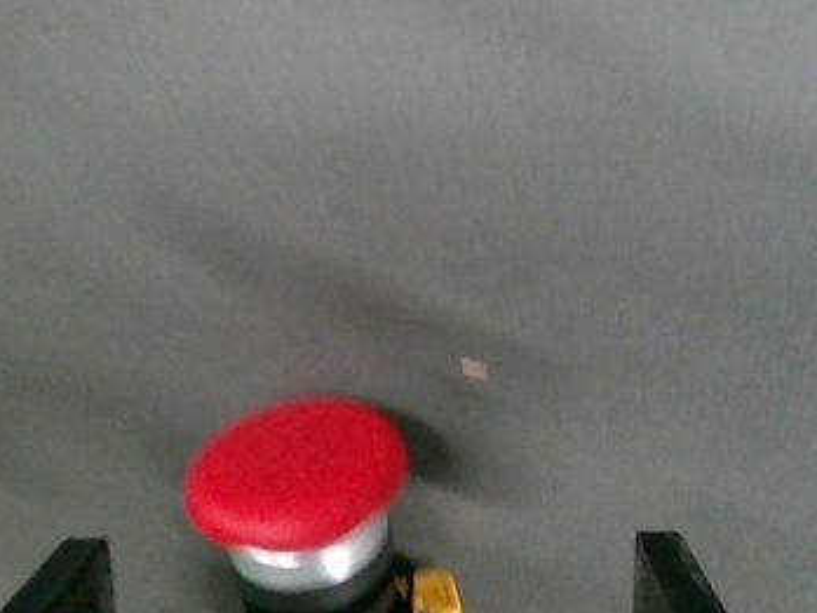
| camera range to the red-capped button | 15.9 centimetres |
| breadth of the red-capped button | 3.8 centimetres |
